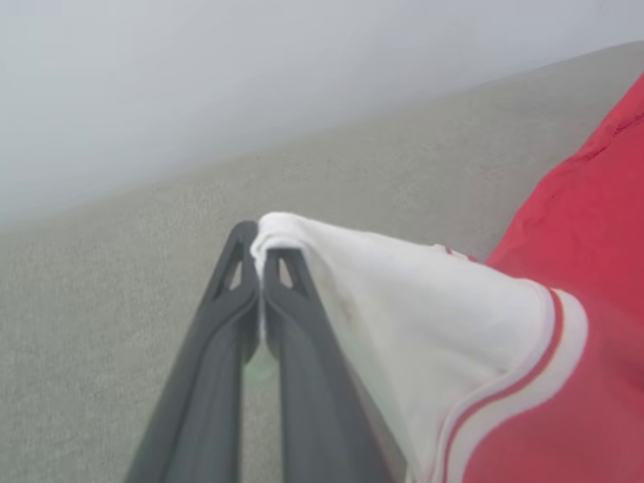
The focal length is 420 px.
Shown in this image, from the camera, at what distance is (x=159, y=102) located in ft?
1.668

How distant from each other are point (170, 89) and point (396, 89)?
0.335 m

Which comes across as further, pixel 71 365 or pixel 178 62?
pixel 178 62

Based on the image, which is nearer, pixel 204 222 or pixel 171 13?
pixel 204 222

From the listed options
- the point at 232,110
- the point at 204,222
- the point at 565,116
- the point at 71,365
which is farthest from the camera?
the point at 232,110

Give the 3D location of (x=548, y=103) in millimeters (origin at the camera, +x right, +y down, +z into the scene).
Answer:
(234, -143, 440)

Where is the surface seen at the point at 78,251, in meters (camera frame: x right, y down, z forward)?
(-0.203, 0.009, 0.337)

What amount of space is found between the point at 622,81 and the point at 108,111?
59.7cm

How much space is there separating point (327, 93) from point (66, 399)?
493 mm

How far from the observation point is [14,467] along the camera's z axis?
0.714ft

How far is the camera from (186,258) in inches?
12.51

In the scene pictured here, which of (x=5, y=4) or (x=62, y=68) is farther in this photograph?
(x=62, y=68)

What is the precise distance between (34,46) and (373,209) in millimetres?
413

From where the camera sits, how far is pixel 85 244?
34.3 cm

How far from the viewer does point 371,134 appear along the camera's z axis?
43.2 cm

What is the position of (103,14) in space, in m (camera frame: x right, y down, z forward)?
(-0.240, -0.252, 0.422)

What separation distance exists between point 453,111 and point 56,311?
0.415 metres

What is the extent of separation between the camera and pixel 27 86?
43.8cm

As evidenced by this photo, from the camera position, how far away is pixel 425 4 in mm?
565

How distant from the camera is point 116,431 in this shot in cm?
22.9

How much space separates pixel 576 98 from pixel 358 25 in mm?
275

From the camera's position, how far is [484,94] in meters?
0.473

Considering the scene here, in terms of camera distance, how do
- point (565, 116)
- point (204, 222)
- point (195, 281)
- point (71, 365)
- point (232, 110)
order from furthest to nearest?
point (232, 110)
point (565, 116)
point (204, 222)
point (195, 281)
point (71, 365)
